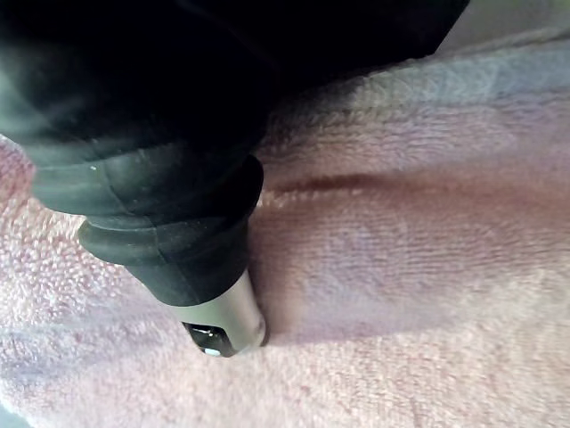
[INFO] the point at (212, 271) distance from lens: 69 millimetres
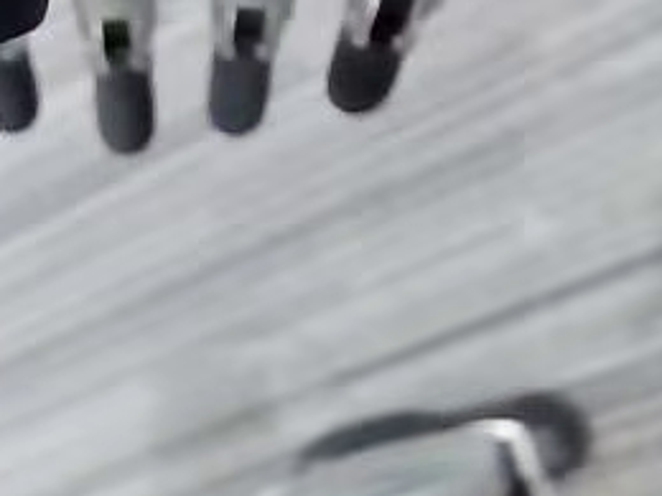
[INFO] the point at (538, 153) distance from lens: 545 millimetres
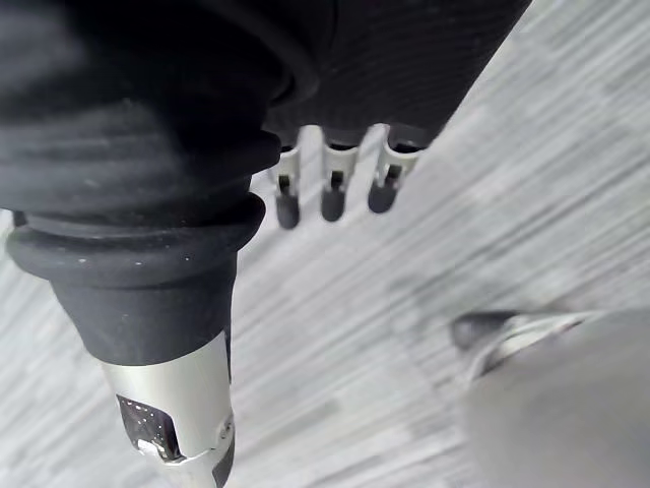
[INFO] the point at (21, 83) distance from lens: 33 millimetres
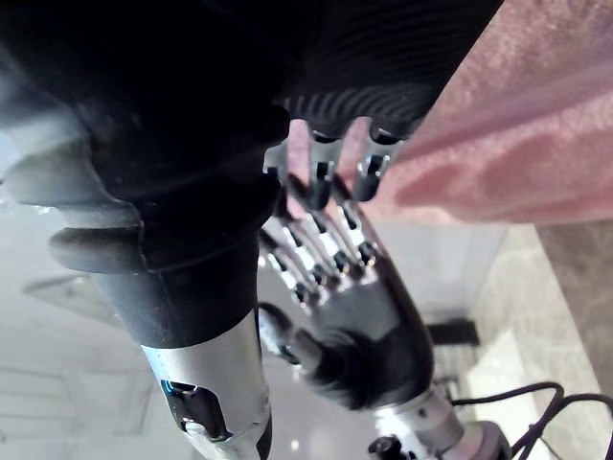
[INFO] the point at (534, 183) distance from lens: 226 millimetres
